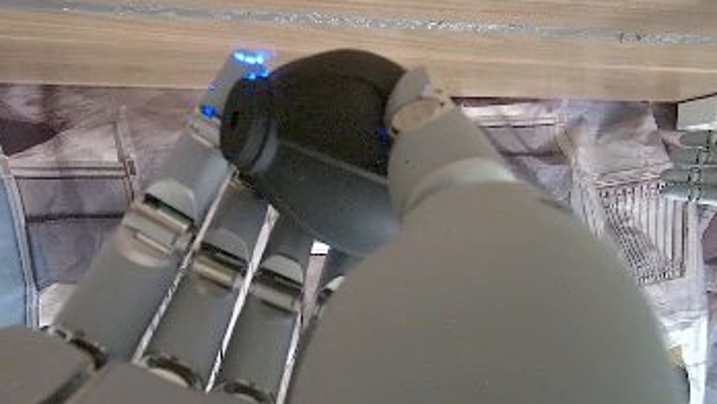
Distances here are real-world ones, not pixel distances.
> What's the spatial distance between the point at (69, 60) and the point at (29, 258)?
25.2 cm
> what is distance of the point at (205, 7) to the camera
41.7 cm
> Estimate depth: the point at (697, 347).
96.6 cm
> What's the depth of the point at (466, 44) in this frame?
58.1 cm
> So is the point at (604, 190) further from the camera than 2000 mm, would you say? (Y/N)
N
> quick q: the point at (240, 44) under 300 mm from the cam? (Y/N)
N
